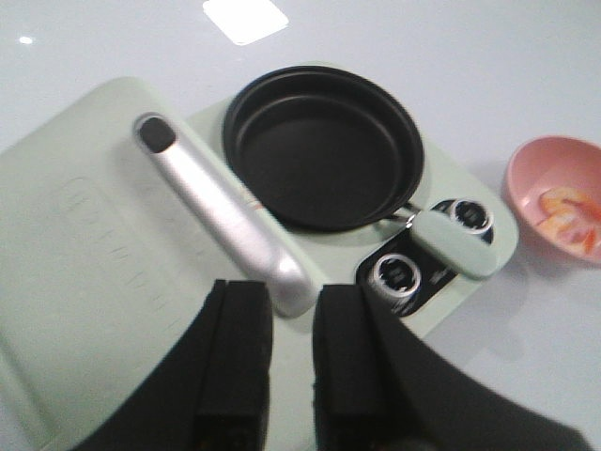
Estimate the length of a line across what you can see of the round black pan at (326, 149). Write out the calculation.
True size: about 16.3 cm
Edges: (257, 79), (391, 214)
Size in pixels = sqrt((391 - 257)^2 + (214 - 79)^2) = 190 px
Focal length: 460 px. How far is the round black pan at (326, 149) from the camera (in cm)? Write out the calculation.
Depth = focal length * true size / size in pixels = 460 * 16.3 / 190 = 39.5 cm
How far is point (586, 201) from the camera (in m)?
0.448
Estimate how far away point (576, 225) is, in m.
0.438
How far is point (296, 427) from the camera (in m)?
0.227
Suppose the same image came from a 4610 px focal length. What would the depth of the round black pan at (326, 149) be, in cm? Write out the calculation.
Depth = focal length * true size / size in pixels = 4610 * 16.3 / 190 = 395.5 cm
